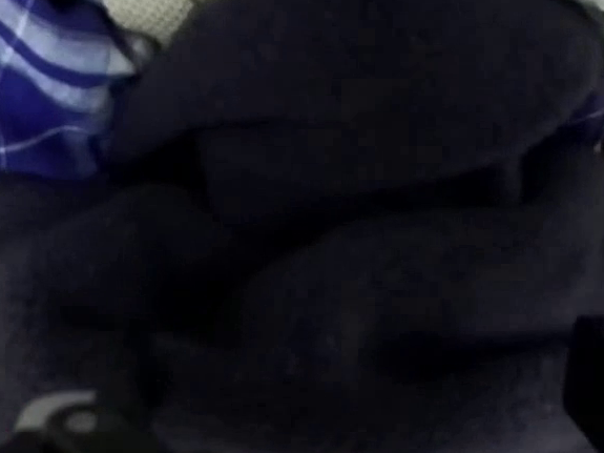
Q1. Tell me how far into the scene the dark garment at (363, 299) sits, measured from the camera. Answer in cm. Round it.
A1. 18 cm

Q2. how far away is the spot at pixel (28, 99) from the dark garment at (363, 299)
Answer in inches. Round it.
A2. 4 in

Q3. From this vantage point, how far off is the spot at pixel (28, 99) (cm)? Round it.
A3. 18 cm

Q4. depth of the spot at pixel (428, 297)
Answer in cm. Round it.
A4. 18 cm

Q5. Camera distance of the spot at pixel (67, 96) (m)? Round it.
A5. 0.19 m

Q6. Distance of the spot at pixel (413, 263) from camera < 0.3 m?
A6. yes

